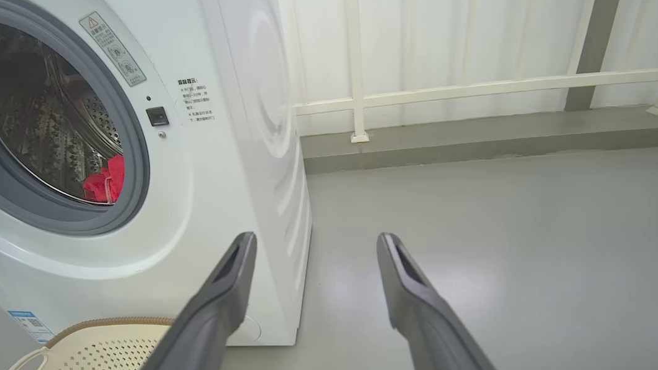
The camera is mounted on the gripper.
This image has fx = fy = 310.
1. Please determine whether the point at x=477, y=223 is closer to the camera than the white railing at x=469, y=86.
yes
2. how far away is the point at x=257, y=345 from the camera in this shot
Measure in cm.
55.8 cm
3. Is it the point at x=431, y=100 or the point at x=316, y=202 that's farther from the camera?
the point at x=431, y=100
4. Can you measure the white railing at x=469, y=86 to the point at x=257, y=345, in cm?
111.0 cm
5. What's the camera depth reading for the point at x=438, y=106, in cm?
128.5 cm
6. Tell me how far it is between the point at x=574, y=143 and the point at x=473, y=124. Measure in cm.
33.6 cm
